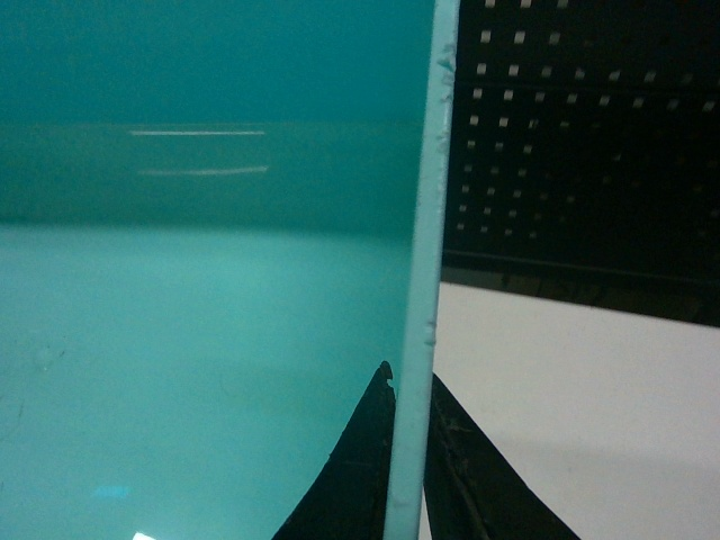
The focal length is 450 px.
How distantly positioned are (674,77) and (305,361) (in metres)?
0.57

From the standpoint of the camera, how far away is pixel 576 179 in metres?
0.59

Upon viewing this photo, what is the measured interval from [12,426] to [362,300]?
0.14 meters

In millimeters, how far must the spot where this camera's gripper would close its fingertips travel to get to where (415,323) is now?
32

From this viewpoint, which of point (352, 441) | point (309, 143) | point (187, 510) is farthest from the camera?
point (309, 143)

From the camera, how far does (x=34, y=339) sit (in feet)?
0.57

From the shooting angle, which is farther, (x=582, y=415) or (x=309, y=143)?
(x=582, y=415)

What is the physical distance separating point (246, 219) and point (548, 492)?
275 mm

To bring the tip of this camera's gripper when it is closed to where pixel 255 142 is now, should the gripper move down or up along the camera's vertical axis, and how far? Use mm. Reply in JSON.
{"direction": "up", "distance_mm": 77}

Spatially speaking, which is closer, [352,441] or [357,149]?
[352,441]

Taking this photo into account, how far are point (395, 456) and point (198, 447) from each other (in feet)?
0.34

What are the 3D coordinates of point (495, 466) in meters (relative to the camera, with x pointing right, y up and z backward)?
(0.020, -0.030, -0.071)

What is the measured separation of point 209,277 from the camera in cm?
17.0

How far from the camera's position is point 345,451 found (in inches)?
2.88

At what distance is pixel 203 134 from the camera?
18.2cm

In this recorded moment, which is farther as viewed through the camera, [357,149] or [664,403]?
[664,403]

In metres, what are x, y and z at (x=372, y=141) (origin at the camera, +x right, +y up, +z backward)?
(0.002, 0.052, -0.167)

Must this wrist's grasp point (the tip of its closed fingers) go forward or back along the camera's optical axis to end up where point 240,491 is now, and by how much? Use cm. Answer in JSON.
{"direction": "forward", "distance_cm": 4.1}

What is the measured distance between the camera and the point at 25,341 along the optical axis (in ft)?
0.57

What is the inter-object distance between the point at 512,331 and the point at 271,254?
0.30 m

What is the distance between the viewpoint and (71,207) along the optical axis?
0.630 ft

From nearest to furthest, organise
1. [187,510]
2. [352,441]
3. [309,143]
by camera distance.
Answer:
[352,441]
[187,510]
[309,143]

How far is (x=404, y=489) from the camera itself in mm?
65

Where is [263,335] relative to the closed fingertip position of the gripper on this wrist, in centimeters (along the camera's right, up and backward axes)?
(-4.6, 0.3, -5.7)

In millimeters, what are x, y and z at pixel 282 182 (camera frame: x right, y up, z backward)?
(-33, 38, -174)

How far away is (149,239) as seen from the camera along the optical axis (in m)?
0.18

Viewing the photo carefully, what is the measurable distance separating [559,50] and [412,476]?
56.9 centimetres
